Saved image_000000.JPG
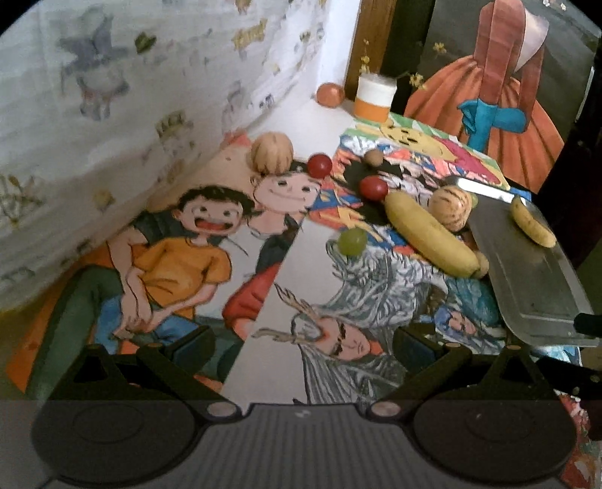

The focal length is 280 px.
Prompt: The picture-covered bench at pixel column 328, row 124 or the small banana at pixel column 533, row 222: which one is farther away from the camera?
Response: The picture-covered bench is further.

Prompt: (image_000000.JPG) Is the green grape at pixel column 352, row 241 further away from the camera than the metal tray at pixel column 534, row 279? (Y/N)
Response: N

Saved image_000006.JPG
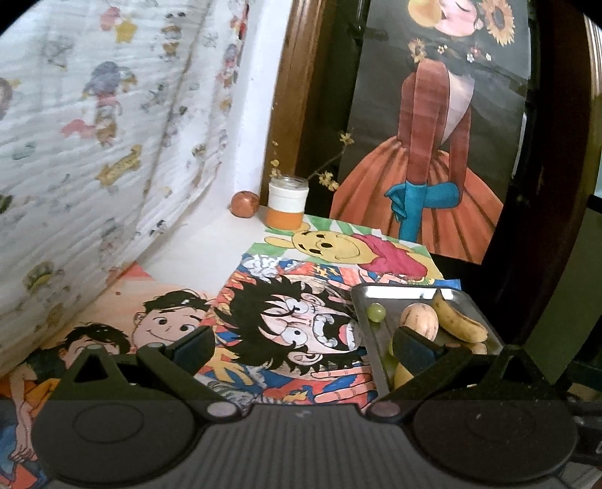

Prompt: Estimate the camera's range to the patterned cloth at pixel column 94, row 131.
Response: The depth is 18.4cm.

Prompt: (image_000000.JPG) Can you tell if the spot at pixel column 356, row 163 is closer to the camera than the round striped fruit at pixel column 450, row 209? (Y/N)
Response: N

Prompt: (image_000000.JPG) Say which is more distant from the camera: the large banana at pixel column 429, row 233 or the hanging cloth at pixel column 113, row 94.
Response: The large banana is further away.

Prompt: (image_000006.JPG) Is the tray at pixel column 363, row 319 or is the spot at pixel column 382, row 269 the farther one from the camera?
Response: The spot at pixel column 382, row 269 is farther.

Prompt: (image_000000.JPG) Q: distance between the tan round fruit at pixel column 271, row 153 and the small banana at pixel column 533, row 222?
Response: They're about 38.6cm apart.

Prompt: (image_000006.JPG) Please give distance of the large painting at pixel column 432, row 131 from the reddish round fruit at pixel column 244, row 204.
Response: Around 62.1cm, point to point.

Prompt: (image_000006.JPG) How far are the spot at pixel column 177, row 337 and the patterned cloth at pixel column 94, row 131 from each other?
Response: About 22.7cm apart.

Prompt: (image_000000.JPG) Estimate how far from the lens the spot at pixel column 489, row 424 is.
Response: Roughly 4.3cm.

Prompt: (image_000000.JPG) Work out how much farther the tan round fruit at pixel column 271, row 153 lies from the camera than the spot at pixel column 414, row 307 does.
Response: The gap is 8.5cm.

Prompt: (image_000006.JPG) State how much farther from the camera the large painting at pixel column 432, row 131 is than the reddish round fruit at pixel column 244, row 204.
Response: 13.4cm, approximately.

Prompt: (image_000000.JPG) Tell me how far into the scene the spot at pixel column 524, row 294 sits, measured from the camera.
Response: Roughly 24.8cm from the viewpoint.

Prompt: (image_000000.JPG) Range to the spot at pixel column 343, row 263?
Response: 23.3cm or so.

